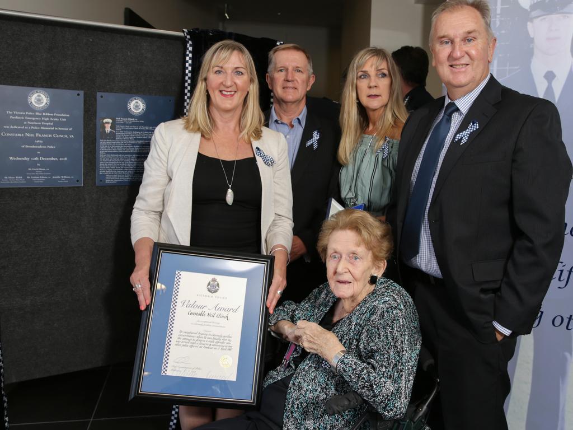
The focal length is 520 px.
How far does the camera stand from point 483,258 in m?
1.85

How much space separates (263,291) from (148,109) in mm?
1511

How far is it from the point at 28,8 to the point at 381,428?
4148 millimetres

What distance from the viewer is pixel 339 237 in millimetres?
1951

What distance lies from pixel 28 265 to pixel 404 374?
2.17m

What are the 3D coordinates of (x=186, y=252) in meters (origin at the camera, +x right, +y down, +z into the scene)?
(-0.38, 0.14, 1.98)

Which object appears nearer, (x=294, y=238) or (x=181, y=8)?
(x=294, y=238)

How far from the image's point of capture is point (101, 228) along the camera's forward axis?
302 cm

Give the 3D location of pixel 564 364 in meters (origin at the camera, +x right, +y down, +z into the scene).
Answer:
(1.27, 0.68, 2.40)

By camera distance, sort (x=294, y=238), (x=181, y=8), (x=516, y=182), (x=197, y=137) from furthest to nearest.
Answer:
(x=181, y=8)
(x=294, y=238)
(x=197, y=137)
(x=516, y=182)

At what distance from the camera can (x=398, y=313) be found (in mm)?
1757

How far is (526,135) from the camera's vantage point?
1.76m

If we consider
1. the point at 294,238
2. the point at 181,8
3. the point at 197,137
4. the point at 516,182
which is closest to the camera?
the point at 516,182

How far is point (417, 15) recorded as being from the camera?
7.12 metres

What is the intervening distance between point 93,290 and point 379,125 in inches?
73.8

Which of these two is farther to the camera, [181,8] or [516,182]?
[181,8]

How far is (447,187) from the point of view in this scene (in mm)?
1880

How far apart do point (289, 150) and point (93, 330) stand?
5.16 feet

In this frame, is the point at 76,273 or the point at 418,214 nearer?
the point at 418,214

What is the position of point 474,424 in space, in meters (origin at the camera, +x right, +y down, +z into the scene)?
(0.68, 0.76, 1.90)

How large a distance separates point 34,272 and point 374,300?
2.01m

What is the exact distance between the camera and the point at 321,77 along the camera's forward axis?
13.0 meters

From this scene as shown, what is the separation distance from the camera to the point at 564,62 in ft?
7.63
